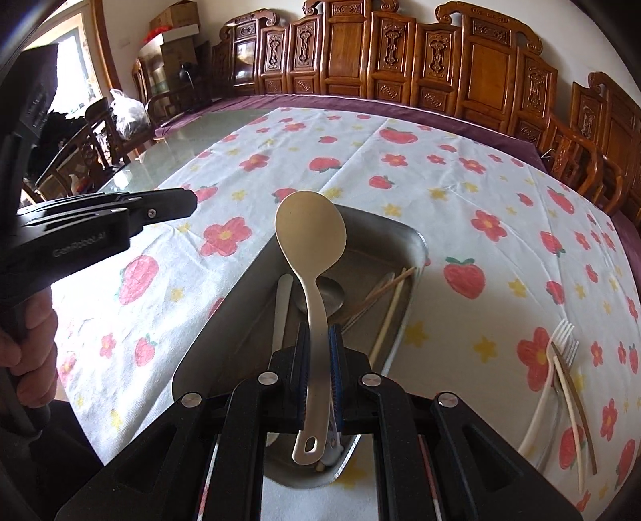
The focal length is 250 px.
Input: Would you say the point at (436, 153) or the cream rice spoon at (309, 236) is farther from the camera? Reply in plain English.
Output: The point at (436, 153), it's more distant.
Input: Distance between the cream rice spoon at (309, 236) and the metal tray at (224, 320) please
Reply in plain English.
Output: My estimate is 8.8 cm.
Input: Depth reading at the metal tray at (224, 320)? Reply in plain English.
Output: About 17.0 cm from the camera.
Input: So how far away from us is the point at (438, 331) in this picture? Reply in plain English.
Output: Estimated at 19.3 cm.
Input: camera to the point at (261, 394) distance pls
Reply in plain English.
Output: Depth: 7.0 cm.
